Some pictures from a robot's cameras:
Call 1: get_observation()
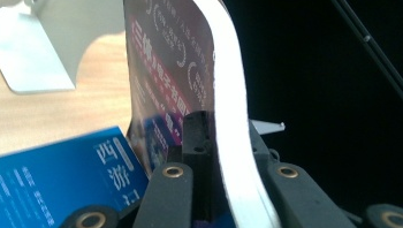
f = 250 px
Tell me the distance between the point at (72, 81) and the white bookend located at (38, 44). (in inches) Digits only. 2.7
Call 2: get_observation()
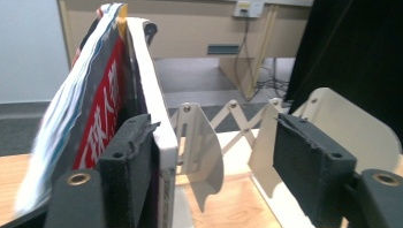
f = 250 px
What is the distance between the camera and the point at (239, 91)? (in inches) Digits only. 78.5
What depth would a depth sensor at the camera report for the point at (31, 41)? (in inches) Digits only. 48.9
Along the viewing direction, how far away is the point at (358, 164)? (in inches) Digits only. 13.6
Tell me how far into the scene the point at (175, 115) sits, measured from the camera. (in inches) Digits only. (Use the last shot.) 13.0
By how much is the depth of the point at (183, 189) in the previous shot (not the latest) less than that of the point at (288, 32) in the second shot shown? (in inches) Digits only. 64.8
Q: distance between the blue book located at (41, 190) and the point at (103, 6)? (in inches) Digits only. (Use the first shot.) 8.9
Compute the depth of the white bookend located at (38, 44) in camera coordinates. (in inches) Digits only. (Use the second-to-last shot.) 13.4
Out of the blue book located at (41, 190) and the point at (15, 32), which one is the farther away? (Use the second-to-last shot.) point at (15, 32)
